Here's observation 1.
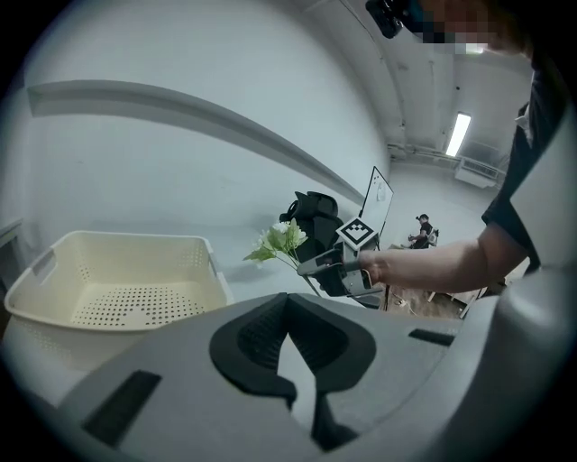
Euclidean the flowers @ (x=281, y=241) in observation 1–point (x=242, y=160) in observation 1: 83 cm
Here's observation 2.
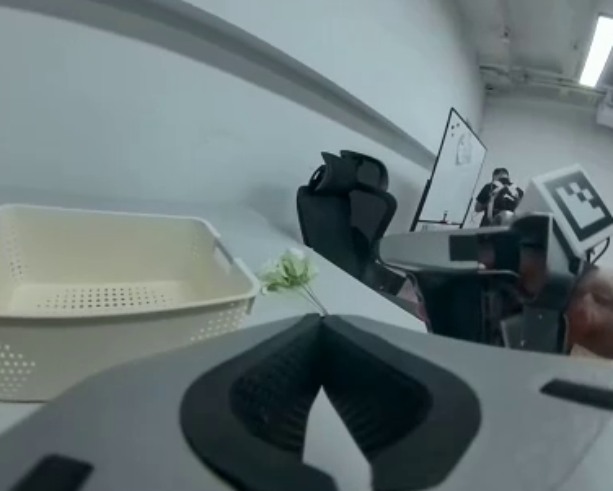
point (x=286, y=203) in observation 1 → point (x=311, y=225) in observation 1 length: 40 cm
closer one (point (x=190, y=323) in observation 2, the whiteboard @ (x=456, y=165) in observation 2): point (x=190, y=323) in observation 2
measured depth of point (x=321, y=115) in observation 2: 133 cm
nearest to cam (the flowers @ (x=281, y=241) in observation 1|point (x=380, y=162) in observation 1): the flowers @ (x=281, y=241) in observation 1
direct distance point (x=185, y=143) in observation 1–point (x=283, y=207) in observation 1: 97 cm
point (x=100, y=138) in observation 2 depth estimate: 71 cm
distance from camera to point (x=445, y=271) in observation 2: 17 cm
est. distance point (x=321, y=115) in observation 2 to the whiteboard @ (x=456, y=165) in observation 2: 134 cm
